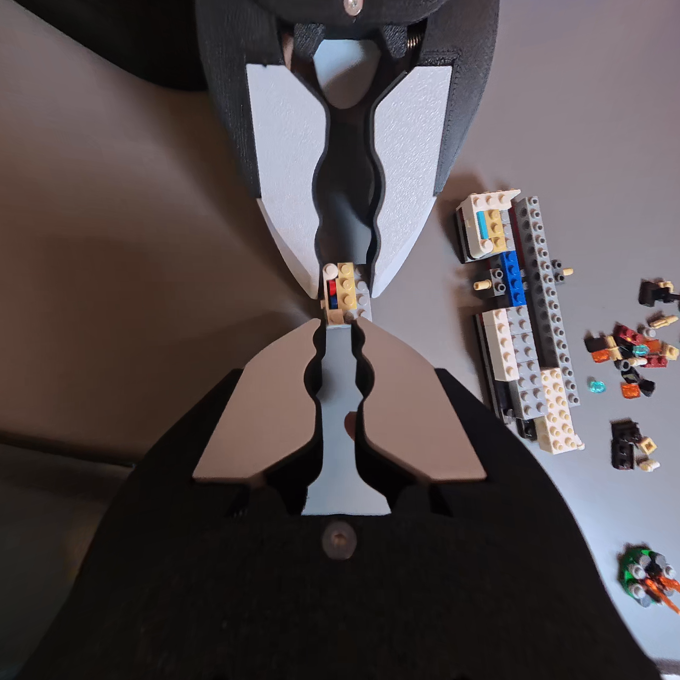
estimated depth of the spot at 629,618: 17.9 cm
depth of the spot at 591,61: 19.9 cm
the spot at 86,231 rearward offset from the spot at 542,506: 9.3 cm
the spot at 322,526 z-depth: 5.2 cm
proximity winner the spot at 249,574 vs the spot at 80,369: The spot at 249,574
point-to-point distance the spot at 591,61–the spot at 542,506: 30.0 cm
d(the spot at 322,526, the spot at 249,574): 1.3 cm
